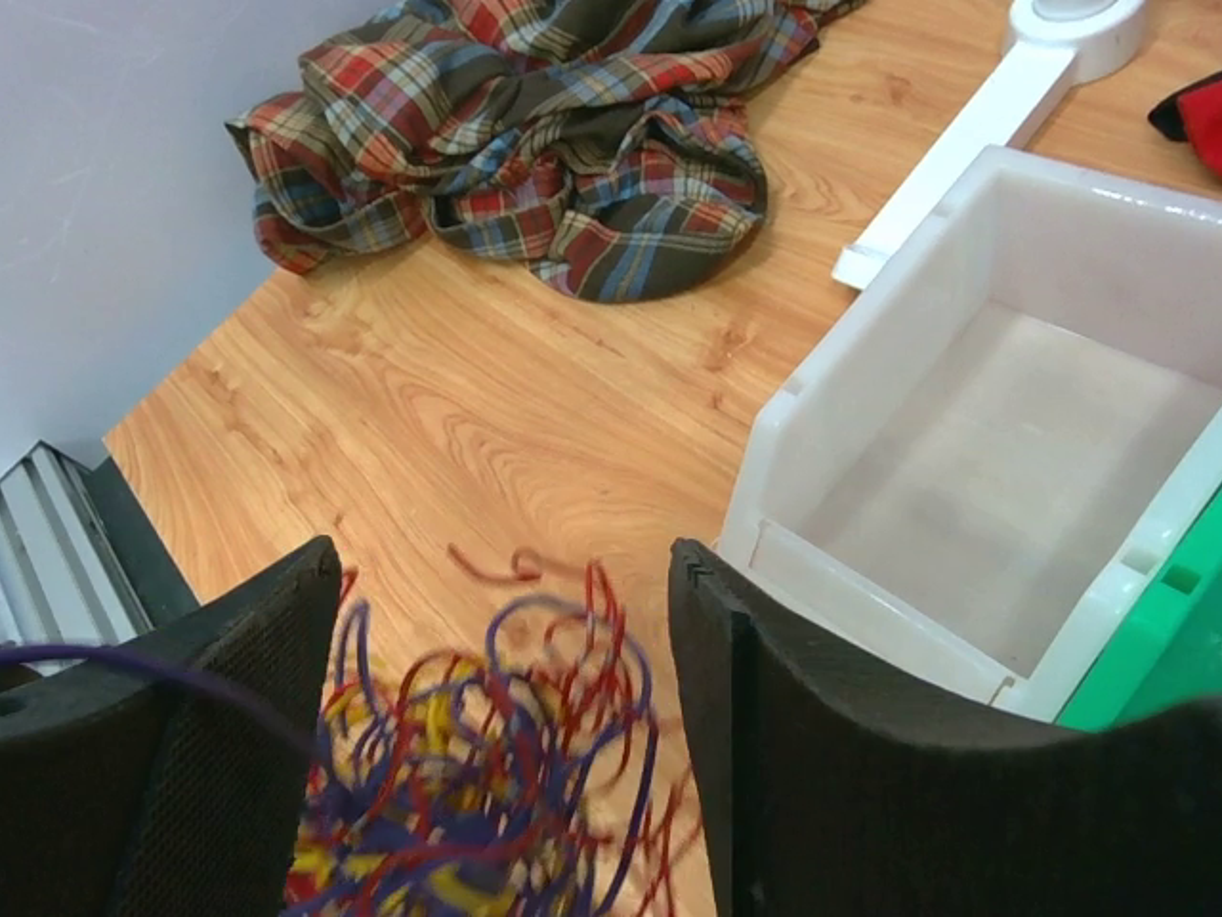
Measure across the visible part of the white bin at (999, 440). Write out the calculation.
True span ≈ 12.0 cm
Edge pixels: (877, 279), (1198, 513)
Span in the image = √((1198 − 877)² + (513 − 279)²) = 397 px
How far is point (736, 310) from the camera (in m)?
0.409
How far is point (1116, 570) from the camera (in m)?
0.220
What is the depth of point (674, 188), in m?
0.430
